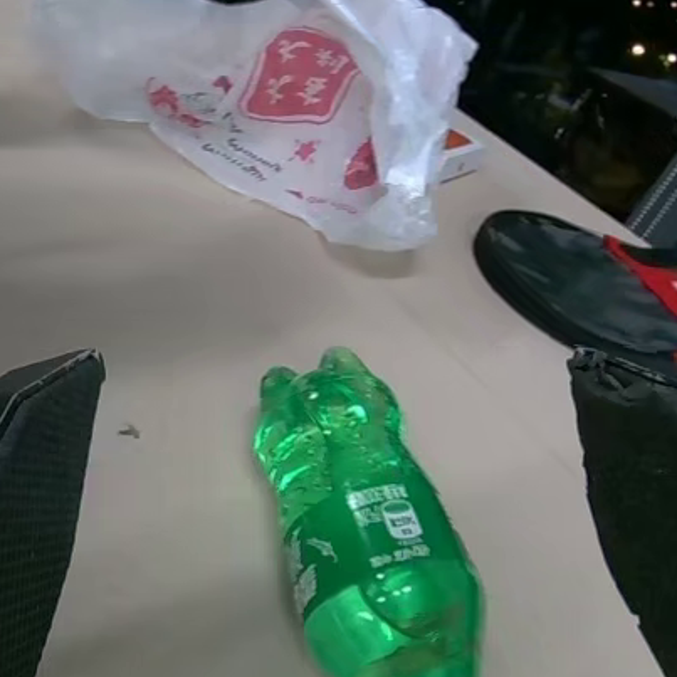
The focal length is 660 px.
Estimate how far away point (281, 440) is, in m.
0.252
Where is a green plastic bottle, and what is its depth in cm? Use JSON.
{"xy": [387, 588], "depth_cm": 19.6}
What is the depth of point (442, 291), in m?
0.440
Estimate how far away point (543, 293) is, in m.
0.446
